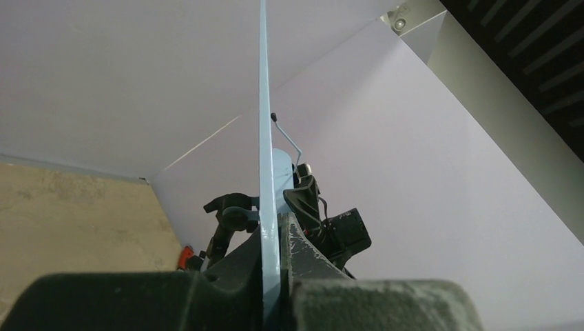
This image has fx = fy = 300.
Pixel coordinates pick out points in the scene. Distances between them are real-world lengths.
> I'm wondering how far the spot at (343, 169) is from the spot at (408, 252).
29.1 cm
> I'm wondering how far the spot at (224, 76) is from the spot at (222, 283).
75.7 cm
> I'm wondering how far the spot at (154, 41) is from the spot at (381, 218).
69.8 cm
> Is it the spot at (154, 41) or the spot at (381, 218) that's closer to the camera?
the spot at (154, 41)
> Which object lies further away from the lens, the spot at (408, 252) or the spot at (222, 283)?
the spot at (408, 252)
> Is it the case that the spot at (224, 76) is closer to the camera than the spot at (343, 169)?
yes
